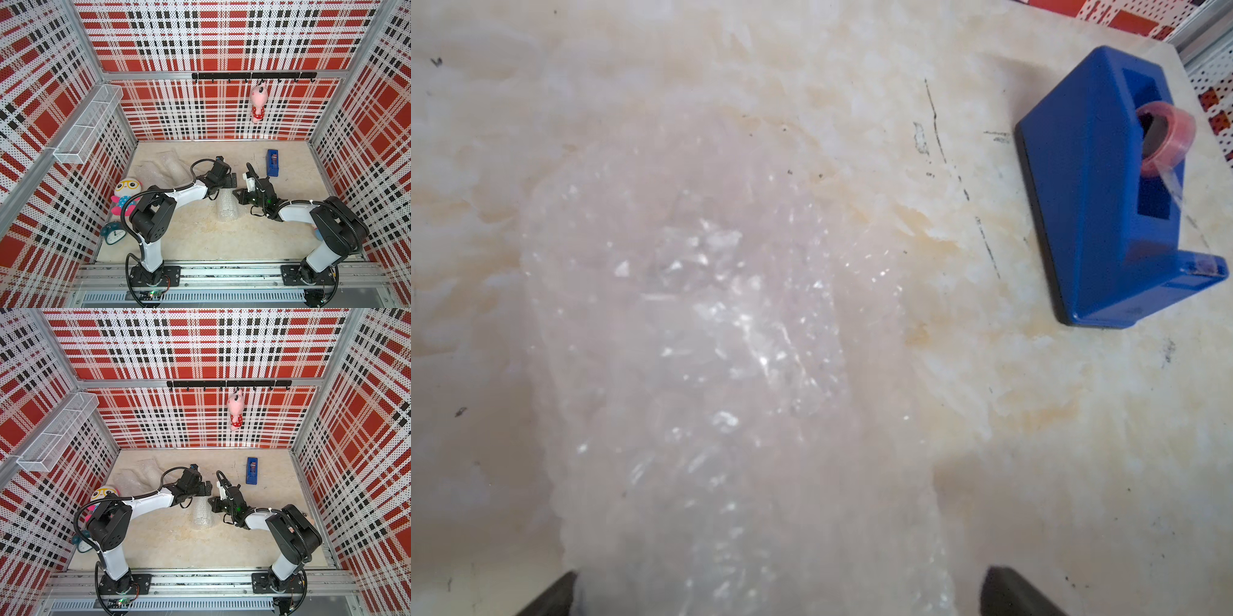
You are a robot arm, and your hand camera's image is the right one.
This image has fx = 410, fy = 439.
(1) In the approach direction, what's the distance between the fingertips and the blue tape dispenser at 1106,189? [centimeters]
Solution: 19.8 centimeters.
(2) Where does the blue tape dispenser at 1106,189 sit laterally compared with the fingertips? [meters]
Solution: 0.192 meters to the right.
